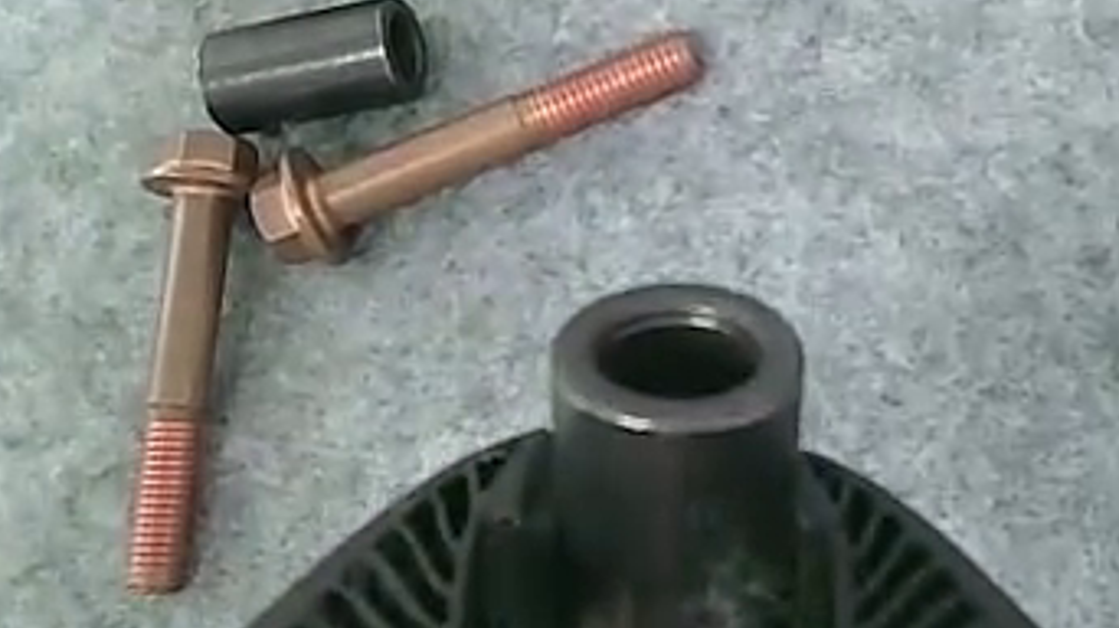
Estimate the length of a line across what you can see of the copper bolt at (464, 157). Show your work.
True size ≈ 7.2 cm
Edge pixels: (257, 222), (688, 87)
Apparent size = √((688 - 257)² + (222 - 87)²) = 452 px
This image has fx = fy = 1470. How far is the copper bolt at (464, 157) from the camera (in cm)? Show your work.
Distance from the camera = focal length · true size / apparent size = 1470 · 7.2 / 452 = 23.4 cm
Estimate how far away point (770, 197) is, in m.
0.234
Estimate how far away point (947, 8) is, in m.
0.236
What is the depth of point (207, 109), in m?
0.263
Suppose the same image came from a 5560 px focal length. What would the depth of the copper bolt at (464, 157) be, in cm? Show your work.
Distance from the camera = focal length · true size / apparent size = 5560 · 7.2 / 452 = 88.6 cm
